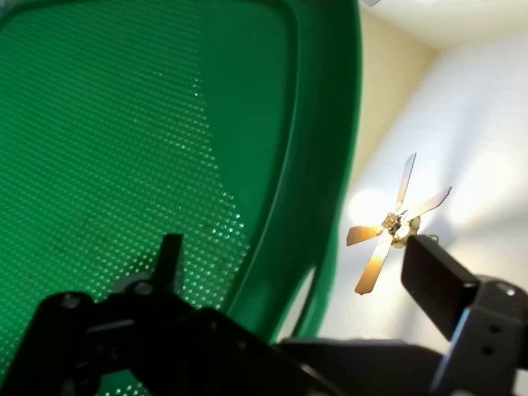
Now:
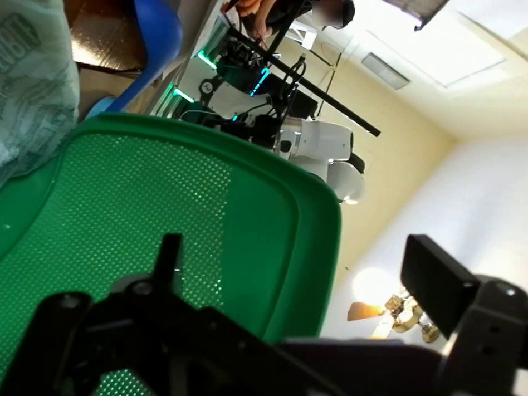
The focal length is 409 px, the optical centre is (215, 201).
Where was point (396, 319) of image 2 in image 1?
[394, 236]
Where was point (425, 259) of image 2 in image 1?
on the gripper
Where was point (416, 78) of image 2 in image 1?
out of view
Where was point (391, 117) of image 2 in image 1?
[369, 35]
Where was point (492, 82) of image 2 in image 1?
out of view
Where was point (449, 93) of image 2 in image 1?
out of view
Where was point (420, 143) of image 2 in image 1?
[401, 58]
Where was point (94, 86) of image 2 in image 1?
out of view
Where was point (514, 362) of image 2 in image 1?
on the gripper
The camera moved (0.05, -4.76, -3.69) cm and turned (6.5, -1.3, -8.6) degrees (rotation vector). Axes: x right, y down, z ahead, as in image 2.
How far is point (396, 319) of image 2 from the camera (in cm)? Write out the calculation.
In image 1: (394, 236)
Lens distortion: small
Corrected for the turn = (394, 236) rotated by (-6.5, 1.3, 8.6) degrees = (398, 312)
Disparity in y = 312 − 319 = -7 px, too small to triangulate
Depth ≈ 275.4 cm
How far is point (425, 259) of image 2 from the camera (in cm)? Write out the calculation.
In image 1: it moves with the camera, so can't triangulate
Depth ≈ 14.2 cm
